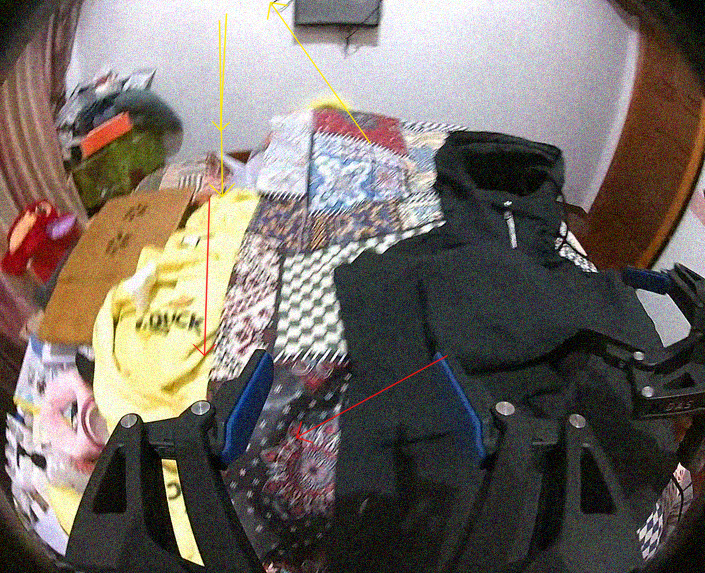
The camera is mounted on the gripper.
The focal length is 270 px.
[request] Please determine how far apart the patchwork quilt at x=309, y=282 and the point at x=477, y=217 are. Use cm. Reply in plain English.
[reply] The vector from the patchwork quilt at x=309, y=282 to the point at x=477, y=217 has a length of 26.9cm.
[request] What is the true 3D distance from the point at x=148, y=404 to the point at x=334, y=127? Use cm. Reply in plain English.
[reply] Straight-line distance, the point at x=148, y=404 to the point at x=334, y=127: 62.4cm.
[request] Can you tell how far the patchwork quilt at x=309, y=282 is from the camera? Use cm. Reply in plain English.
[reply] Along the camera's viewing axis, the patchwork quilt at x=309, y=282 is 37.1cm out.
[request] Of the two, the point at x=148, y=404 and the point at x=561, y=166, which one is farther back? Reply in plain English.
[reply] Seen from the camera, of the point at x=148, y=404 and the point at x=561, y=166 the further one is the point at x=561, y=166.
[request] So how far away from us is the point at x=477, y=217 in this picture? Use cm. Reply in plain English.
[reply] From where the picture was taken, the point at x=477, y=217 is about 37.2cm away.
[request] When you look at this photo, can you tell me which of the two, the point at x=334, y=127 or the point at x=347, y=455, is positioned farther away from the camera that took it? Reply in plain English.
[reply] Ranking the point at x=334, y=127 and the point at x=347, y=455 by depth, the farther comes out as the point at x=334, y=127.
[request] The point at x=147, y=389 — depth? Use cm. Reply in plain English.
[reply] In camera coordinates, the point at x=147, y=389 has a depth of 20.1cm.
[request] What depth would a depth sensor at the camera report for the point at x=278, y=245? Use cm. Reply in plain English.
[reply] The distance from the camera to the point at x=278, y=245 comes out to 42.4cm.
